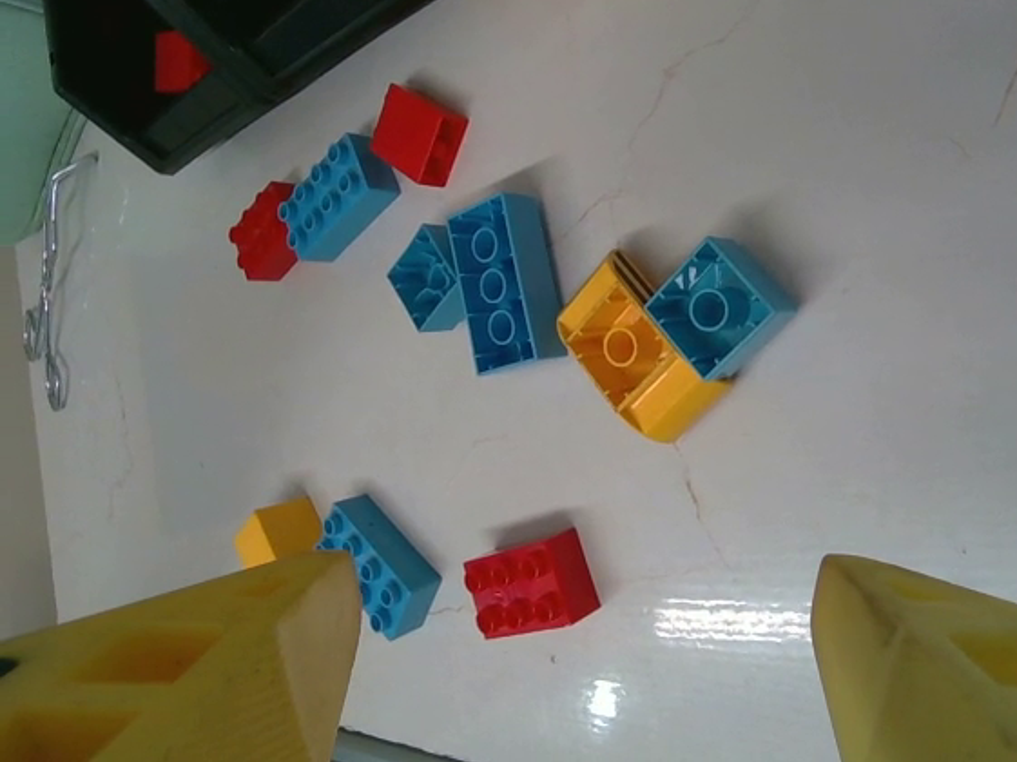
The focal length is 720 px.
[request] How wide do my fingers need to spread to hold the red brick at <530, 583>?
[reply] around 1.2 inches
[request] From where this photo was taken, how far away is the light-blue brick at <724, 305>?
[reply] around 8.4 inches
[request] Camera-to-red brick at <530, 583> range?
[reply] around 10.6 inches
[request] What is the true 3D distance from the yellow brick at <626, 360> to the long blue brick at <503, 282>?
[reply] around 2.3 inches
